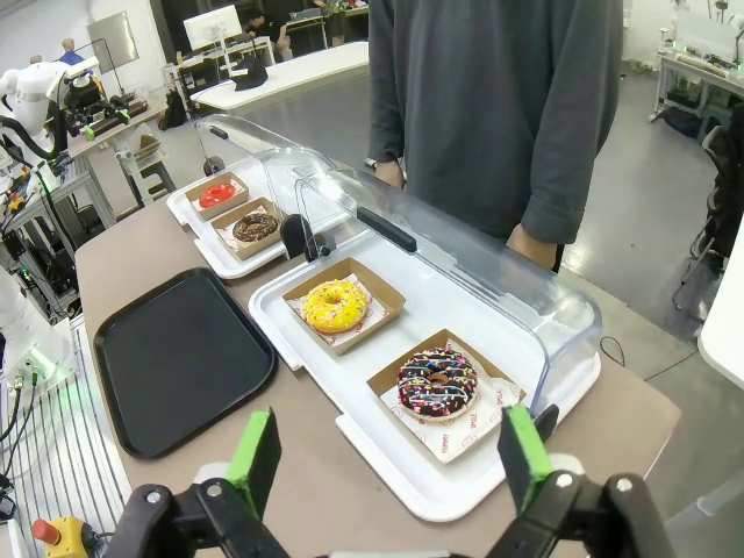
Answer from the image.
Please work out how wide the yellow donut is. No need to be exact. 85 mm
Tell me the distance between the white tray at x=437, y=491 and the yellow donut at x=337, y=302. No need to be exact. 300 mm
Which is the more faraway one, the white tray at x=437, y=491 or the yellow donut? The yellow donut
